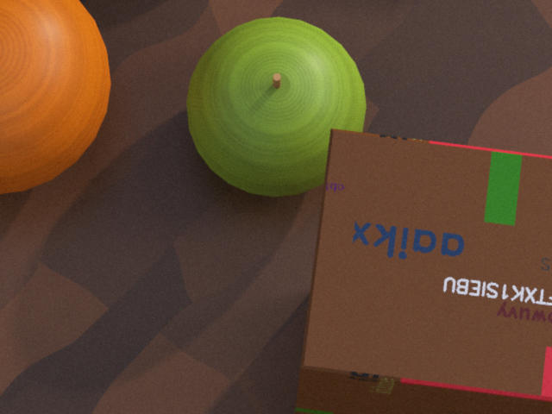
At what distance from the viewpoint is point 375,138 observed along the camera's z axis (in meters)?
0.597

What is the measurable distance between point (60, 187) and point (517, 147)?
6.36 inches

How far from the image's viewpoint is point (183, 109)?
83.4cm

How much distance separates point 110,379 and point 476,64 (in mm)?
171

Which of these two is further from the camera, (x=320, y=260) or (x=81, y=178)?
(x=81, y=178)

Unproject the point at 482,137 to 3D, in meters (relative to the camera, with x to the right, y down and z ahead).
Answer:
(0.073, -0.025, 0.832)

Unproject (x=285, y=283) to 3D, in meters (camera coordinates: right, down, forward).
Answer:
(0.003, 0.027, 0.820)

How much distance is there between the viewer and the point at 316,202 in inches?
32.55

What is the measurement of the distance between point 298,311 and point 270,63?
0.093 metres

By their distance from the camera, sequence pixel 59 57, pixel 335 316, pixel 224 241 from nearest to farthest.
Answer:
pixel 335 316 → pixel 59 57 → pixel 224 241

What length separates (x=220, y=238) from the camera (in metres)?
0.824

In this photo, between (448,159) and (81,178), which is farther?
(81,178)

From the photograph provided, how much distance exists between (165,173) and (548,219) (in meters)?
0.260

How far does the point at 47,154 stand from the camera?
77.7cm

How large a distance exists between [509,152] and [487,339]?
48 mm

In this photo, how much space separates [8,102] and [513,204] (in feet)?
0.743

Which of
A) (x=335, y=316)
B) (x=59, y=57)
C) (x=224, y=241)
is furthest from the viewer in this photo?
(x=224, y=241)

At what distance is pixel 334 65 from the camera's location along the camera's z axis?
2.578 ft

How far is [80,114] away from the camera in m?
0.778

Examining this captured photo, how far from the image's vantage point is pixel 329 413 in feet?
2.166

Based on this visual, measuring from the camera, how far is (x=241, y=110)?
778 millimetres

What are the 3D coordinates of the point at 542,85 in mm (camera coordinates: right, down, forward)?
(95, -43, 836)
